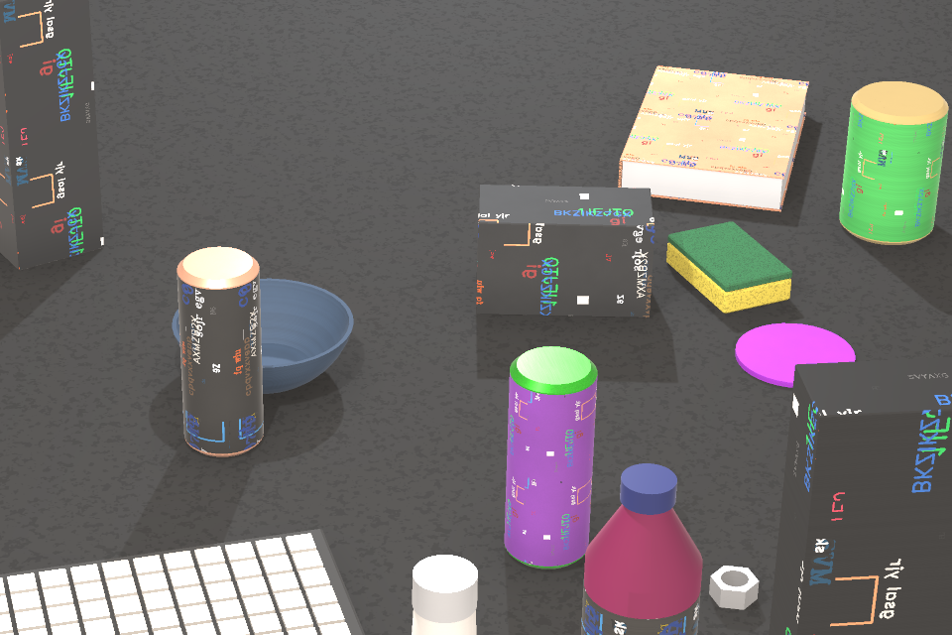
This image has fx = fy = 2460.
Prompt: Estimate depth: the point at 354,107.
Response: 2.12m.

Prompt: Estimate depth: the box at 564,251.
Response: 1.78m.

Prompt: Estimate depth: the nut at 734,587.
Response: 1.49m.

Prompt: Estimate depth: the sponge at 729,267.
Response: 1.83m.

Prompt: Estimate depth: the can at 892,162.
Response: 1.88m.

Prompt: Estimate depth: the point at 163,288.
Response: 1.83m.

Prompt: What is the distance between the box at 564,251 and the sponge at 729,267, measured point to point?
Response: 0.13m.

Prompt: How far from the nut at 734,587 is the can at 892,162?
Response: 0.50m.

